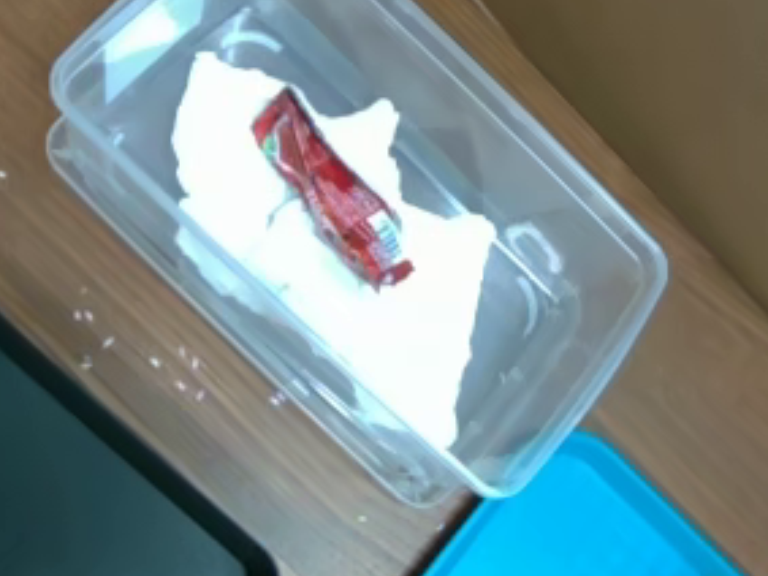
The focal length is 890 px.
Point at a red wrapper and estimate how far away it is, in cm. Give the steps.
Pixel: (356, 221)
Endpoints: (262, 112), (402, 278)
Span in pixels = √((402 − 262)² + (278 − 112)²) = 217 px
Physical span ≈ 13.4 cm
Distance = focal length × physical span ÷ span in pixels = 890 × 13.4 ÷ 217 = 55.0 cm
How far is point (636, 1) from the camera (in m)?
0.550
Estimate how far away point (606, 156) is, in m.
0.649
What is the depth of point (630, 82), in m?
0.598
